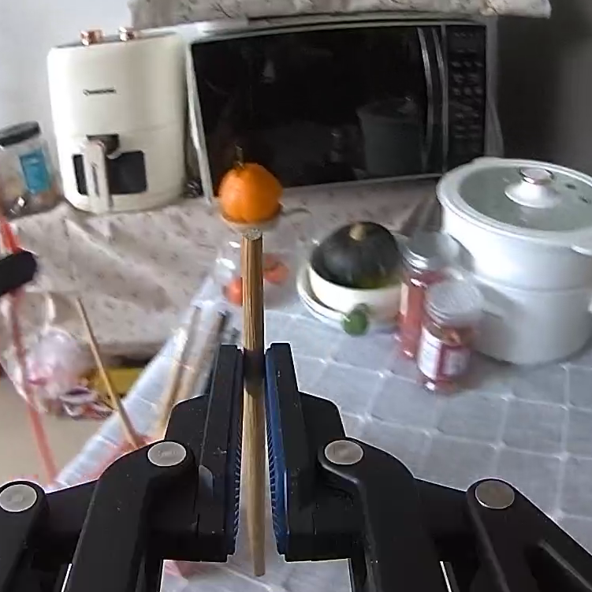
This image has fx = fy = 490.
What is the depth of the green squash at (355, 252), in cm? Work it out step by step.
Physical span ≈ 8.3 cm
Endpoints: (355, 222), (355, 288)
Span in pixels = 288 - 222 = 66 px
Depth = focal length · physical span / span in pixels = 490 · 8.3 / 66 = 61.6 cm
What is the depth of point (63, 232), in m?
0.794
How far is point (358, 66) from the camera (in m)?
0.648
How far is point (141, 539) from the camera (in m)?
0.058
